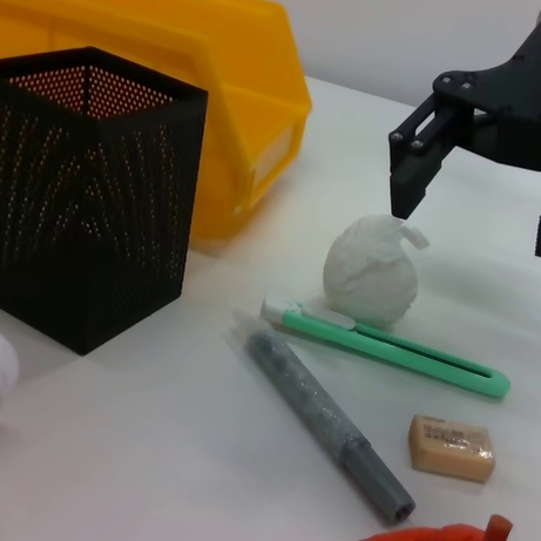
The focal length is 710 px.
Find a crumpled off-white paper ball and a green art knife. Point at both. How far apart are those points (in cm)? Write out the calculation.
Crumpled off-white paper ball: at (370, 272), depth ≈ 35.4 cm
Green art knife: at (390, 343), depth ≈ 36.3 cm
Gap in the image plane ≈ 3.8 cm
Depth gap = 36.3 − 35.4 = 0.9 cm
Straight-line distance = √(gap in the image plane² + depth gap²) = √(3.8² + 0.9²) = 3.9 cm
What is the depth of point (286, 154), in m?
0.483
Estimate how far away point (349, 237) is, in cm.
36.2
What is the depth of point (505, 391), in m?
0.349
